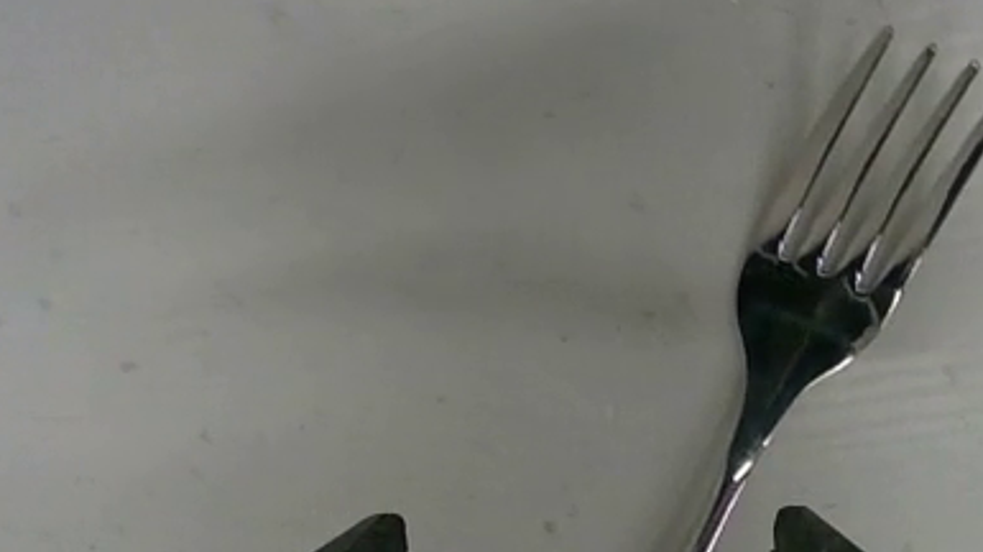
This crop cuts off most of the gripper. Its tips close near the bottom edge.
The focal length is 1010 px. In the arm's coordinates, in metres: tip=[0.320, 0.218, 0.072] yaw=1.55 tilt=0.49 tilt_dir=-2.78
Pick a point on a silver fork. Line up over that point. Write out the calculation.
Silver fork: pixel (787, 356)
Going straight down, the gripper lands at: (645, 406)
Offset right in the image ≈ 0.026 m
Offset up in the image ≈ 0.012 m
Image right, in the arm's axes = (cos(yaw), sin(yaw)) = (cos(1.55), sin(1.55)) = (0.021, 1.000)
Image up, in the arm's axes = (-sin(yaw), cos(yaw)) = (-1.000, 0.021)
Move = offset right × image right + offset up × image up = 0.026 × (0.021, 1.000) + 0.012 × (-1.000, 0.021) = (-0.011, 0.026) m
New position = tip + move = (0.320, 0.218) + (-0.011, 0.026) = (0.309, 0.244) m
Distance to move = √((-0.011)² + 0.026²) = 0.028 m
Lined up before moving (within 0.02 m)? 0.028 ≥ 0.02, so no
